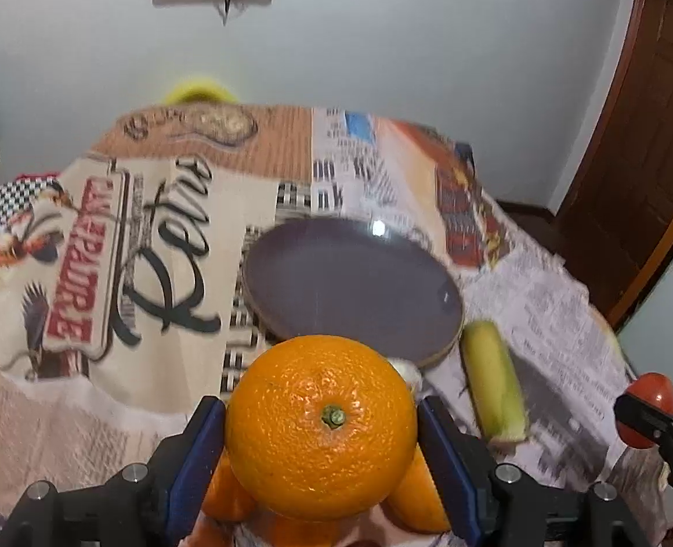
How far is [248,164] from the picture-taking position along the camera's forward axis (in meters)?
0.470

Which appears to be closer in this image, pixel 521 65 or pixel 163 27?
pixel 163 27

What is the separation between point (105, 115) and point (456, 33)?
4.704 ft

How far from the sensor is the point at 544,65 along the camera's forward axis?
1.391m

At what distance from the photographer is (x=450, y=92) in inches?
55.61

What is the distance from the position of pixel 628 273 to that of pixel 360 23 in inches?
72.49

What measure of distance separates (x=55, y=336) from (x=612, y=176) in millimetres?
2368

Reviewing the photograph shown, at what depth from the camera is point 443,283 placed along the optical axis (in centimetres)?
33.3

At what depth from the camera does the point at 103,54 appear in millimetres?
887

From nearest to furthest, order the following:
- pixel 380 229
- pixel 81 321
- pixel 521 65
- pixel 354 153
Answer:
pixel 81 321, pixel 380 229, pixel 354 153, pixel 521 65

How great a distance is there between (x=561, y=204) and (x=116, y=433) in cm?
247.9

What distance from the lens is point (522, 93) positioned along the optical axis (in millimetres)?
1486

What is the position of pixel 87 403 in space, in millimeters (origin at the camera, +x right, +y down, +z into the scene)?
(-153, 76, 170)

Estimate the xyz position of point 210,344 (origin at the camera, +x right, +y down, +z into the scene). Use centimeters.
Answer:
(-9.1, 5.0, 24.5)

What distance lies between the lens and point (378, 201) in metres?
0.465

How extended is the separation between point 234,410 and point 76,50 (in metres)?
1.426

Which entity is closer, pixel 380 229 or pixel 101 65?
pixel 380 229

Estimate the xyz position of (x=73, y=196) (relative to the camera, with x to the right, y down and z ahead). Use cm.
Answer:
(-29.9, -9.7, 32.4)

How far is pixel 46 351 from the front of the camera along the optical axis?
19.0 centimetres

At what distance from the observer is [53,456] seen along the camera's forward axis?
139mm

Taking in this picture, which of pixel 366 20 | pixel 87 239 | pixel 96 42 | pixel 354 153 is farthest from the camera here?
pixel 366 20
